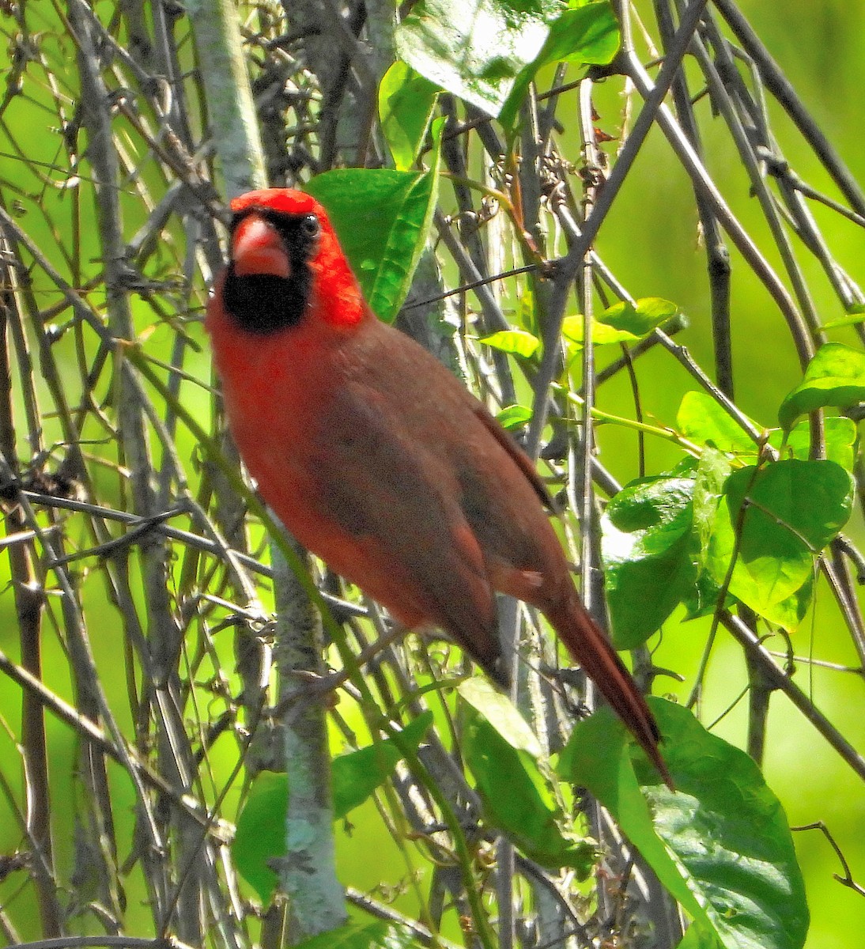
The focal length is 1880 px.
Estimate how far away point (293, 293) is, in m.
0.672
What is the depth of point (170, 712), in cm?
71.8
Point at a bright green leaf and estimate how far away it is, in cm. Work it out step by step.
Position in the image: (380, 224)
Edge pixels: (379, 168), (386, 322)
Size in pixels = √((386 − 379)² + (322 − 168)²) = 154 px
Physical size ≈ 4.8 cm
Depth = focal length × physical size ÷ size in pixels = 1880 × 4.8 ÷ 154 = 58.6 cm
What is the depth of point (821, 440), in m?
0.628
